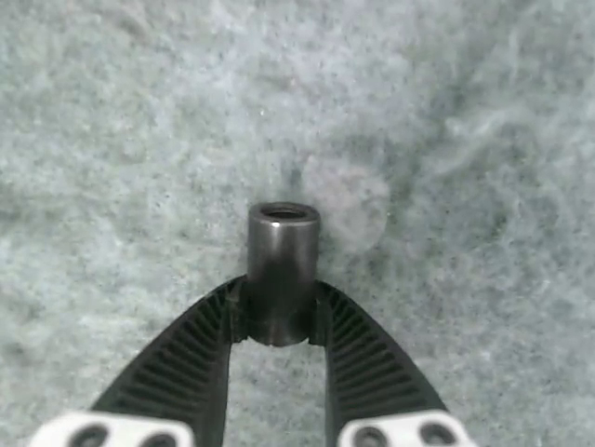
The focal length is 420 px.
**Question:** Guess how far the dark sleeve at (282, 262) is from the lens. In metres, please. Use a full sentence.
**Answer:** Along the camera's viewing axis, the dark sleeve at (282, 262) is 0.109 metres out.

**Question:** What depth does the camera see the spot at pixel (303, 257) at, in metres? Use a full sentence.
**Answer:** The camera sees the spot at pixel (303, 257) at a depth of 0.111 metres.

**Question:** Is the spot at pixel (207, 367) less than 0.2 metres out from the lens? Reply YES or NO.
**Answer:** YES.

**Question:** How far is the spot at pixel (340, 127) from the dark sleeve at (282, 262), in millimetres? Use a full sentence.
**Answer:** Going straight from the spot at pixel (340, 127) to the dark sleeve at (282, 262) covers 46 millimetres.

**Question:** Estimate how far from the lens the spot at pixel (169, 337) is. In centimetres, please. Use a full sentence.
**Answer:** Seen from the camera, the spot at pixel (169, 337) lies at a depth of 9.8 centimetres.

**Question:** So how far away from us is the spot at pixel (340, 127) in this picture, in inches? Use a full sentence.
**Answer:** The depth of the spot at pixel (340, 127) is 5.0 inches.

